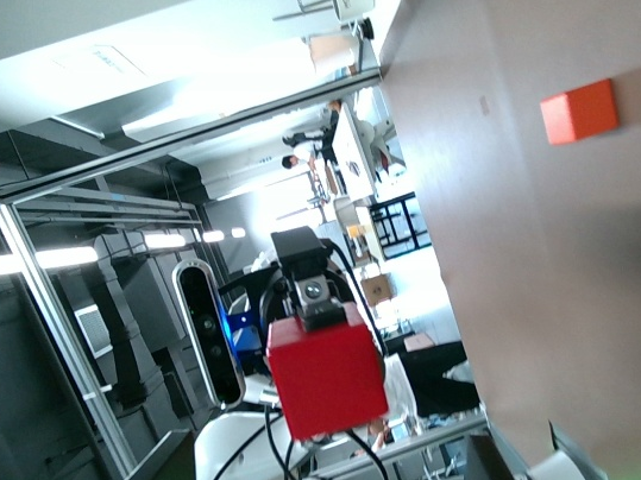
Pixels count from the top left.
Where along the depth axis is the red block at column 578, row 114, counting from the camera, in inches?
18.0 inches
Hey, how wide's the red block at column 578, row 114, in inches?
1.9 inches
